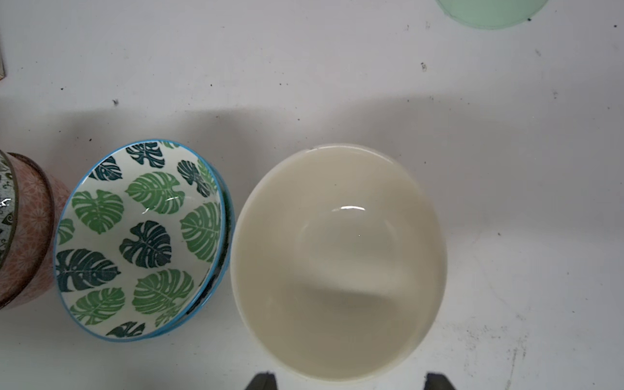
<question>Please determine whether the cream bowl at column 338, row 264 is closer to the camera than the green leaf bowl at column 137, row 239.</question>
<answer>yep</answer>
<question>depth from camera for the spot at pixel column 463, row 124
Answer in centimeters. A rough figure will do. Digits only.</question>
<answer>26</answer>
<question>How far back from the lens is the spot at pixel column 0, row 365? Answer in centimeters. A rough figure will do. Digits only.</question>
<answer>30</answer>
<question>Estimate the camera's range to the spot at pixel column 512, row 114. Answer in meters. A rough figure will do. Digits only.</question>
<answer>0.25</answer>
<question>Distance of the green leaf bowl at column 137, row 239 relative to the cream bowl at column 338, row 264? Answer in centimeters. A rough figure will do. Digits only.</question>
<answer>16</answer>
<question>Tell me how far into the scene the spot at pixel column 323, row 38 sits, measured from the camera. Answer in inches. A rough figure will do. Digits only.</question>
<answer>12</answer>
